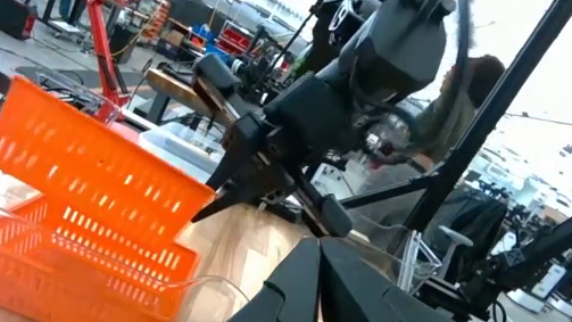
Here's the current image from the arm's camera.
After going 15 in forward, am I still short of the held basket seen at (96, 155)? No.
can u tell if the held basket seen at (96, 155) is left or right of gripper left
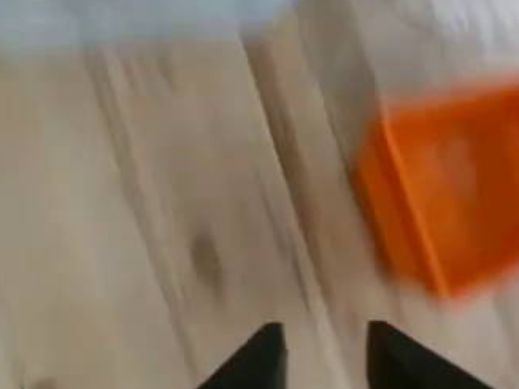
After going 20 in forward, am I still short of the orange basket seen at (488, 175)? No.
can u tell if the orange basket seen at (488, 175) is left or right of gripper right
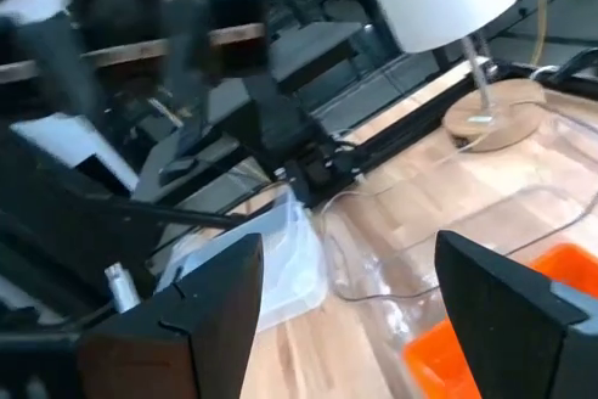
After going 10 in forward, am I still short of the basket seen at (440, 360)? No.
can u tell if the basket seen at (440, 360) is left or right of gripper right
